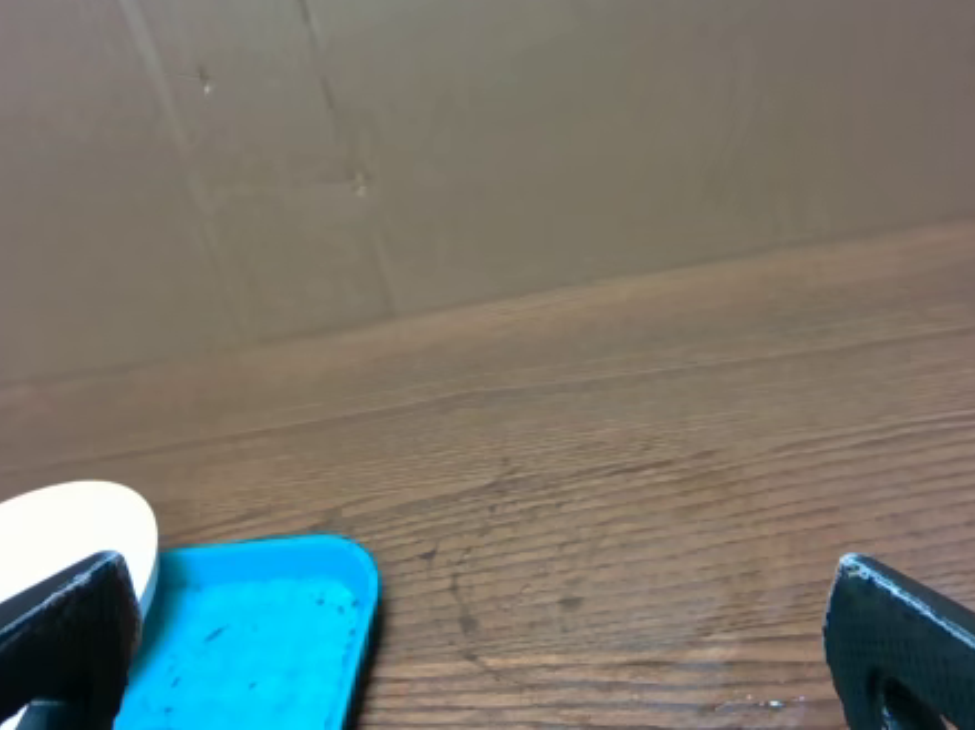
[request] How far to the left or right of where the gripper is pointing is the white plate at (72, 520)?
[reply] 23.8 centimetres to the left, approximately.
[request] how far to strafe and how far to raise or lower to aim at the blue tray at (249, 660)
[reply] I'd say 10.6 centimetres to the left and 20.6 centimetres down.
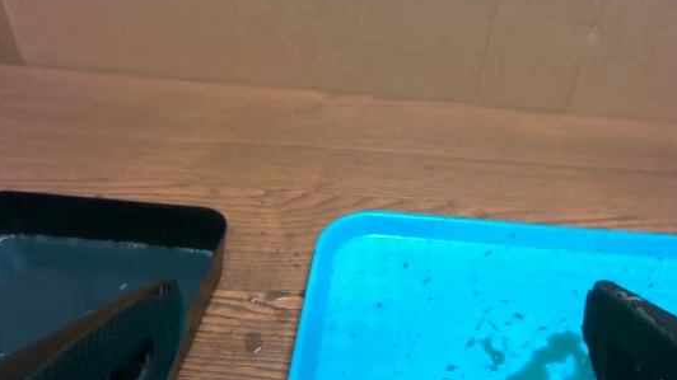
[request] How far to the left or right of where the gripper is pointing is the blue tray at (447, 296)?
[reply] 4.6 centimetres to the right, approximately.
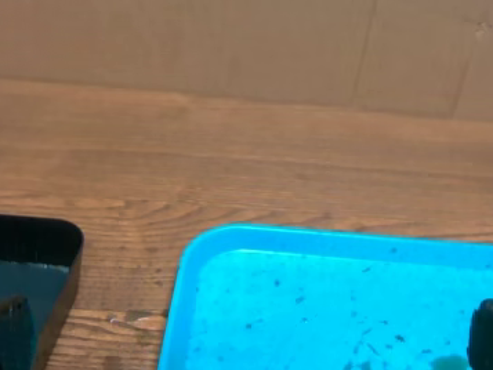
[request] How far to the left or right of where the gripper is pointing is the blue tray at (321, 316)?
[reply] 4.6 centimetres to the right, approximately.
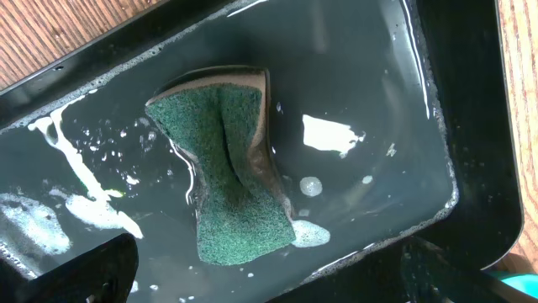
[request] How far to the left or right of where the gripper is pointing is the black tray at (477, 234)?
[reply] 12.5 centimetres to the right, approximately.
